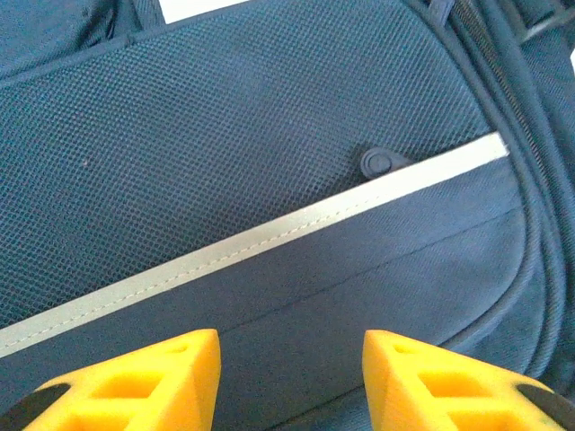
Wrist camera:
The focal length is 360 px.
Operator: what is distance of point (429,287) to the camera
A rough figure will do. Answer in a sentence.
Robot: Point (429,287) is at a depth of 0.13 metres.
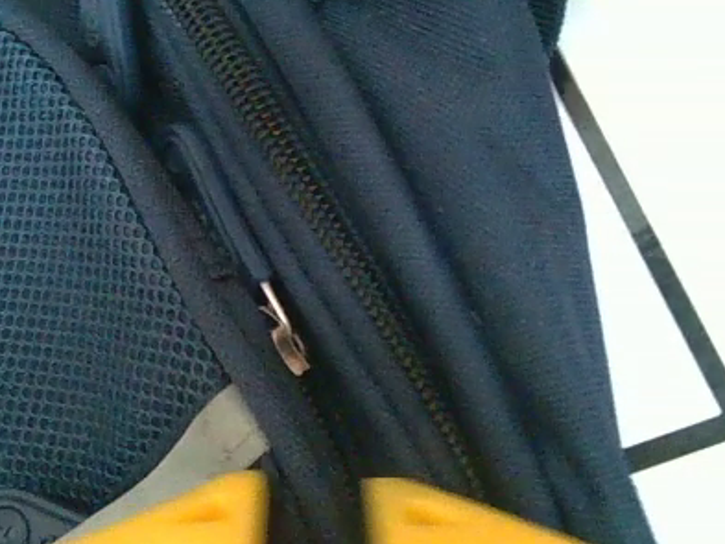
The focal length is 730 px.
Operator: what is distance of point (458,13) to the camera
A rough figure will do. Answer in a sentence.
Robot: Point (458,13) is at a depth of 0.10 metres.
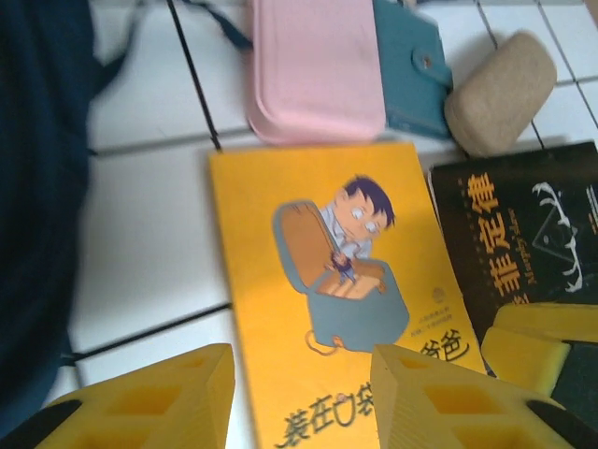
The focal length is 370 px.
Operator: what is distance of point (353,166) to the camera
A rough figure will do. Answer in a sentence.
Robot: Point (353,166) is at a depth of 0.25 metres.
